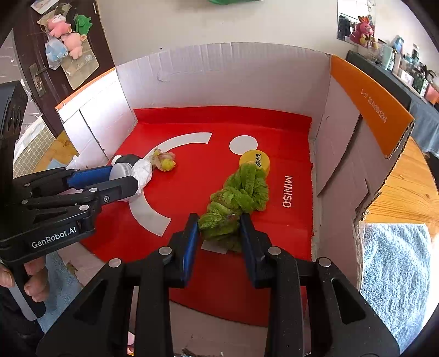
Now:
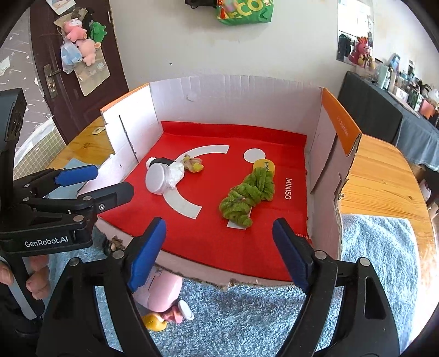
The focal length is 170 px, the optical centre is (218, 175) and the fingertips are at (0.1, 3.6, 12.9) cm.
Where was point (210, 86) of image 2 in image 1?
[184, 61]
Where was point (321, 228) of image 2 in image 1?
[331, 249]
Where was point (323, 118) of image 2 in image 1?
[334, 94]
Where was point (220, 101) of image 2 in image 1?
[198, 78]
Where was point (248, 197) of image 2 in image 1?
[237, 209]
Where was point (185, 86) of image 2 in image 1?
[155, 65]
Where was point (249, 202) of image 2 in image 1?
[237, 216]
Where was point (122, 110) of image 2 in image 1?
[83, 102]
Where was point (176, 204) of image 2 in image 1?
[141, 215]
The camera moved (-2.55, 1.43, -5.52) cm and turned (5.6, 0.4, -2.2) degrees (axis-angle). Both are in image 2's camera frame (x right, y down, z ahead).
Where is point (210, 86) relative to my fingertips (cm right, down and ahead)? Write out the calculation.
Match in image 1: (184, 61)
Lens distortion: too large to triangulate
Estimated depth ≈ 23.4 cm
Right of the camera ≈ -1.2 cm
Down from the camera ≈ -13.5 cm
From the fingertips = (right, down, depth) - fingertips = (-1.2, -13.5, 23.4) - (0.1, 3.6, 12.9) = (-1.3, -17.1, 10.5) cm
Between the fingers? no
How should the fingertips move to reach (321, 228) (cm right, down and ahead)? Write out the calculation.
Match in image 1: (331, 249)
Lens distortion: too large to triangulate
Estimated depth ≈ 13.7 cm
Right of the camera ≈ 10.0 cm
Down from the camera ≈ 5.2 cm
From the fingertips = (right, down, depth) - fingertips = (10.0, 5.2, 13.7) - (0.1, 3.6, 12.9) = (9.9, 1.6, 0.8) cm
Between the fingers? no
